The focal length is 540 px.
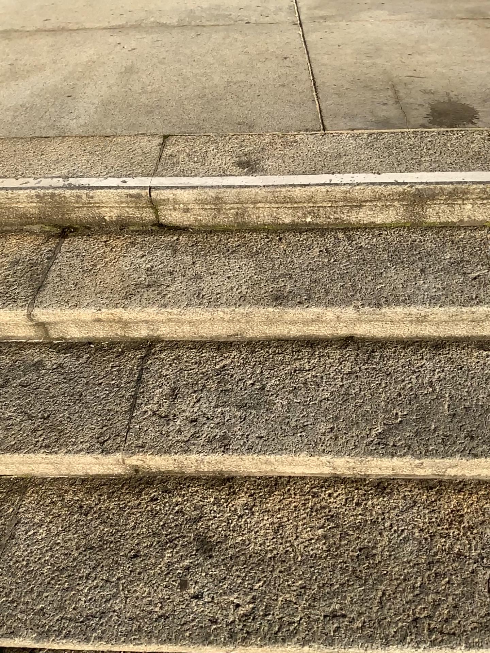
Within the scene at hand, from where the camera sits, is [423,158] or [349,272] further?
[423,158]

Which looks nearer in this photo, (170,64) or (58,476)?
(58,476)

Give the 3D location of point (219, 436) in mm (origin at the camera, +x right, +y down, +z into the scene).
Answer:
(-51, 245, 1138)

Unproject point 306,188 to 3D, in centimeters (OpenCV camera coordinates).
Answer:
(16, -34, 140)

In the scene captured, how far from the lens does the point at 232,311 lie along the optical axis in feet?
4.09

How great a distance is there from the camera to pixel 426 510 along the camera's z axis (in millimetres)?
1145

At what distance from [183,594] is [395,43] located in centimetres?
232

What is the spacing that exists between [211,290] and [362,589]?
0.71 metres

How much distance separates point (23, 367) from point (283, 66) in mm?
1562

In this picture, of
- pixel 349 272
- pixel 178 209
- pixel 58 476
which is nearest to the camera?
pixel 58 476

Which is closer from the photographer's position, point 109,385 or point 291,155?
point 109,385

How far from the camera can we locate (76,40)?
8.40 ft

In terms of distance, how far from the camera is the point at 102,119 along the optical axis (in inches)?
69.4

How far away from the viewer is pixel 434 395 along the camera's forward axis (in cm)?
120

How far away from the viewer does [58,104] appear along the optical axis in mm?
1888

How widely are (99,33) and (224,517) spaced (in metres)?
2.47

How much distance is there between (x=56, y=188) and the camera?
1.42 metres

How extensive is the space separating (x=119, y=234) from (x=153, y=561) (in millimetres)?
844

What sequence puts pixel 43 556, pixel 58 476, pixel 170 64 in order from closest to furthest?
pixel 43 556
pixel 58 476
pixel 170 64

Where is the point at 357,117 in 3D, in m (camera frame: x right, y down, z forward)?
(0.36, -0.64, 1.72)

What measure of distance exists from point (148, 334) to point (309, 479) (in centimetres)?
51

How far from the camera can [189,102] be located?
6.13 ft

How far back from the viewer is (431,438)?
3.67 feet
